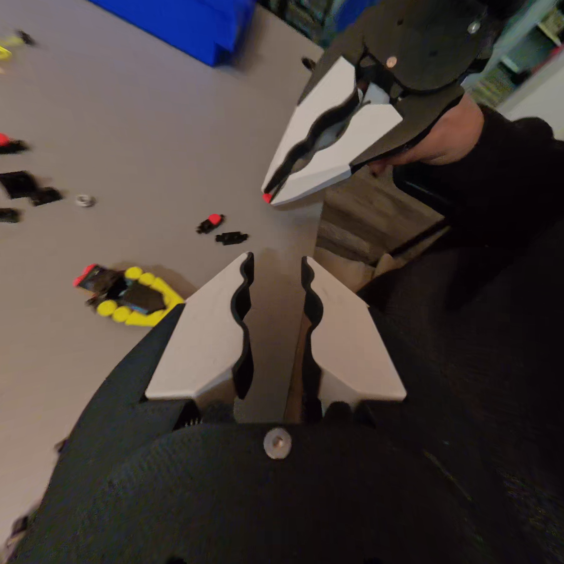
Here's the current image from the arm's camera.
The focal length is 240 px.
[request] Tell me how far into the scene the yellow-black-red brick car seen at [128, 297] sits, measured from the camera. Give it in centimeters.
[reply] approx. 13 cm
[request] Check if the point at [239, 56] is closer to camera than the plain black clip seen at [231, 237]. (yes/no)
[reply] no
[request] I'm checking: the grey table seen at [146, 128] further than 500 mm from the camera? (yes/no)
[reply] no
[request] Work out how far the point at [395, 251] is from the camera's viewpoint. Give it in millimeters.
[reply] approx. 863 mm
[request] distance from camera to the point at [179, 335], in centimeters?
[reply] approx. 8 cm
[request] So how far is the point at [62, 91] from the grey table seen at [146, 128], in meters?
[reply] approx. 0.06 m
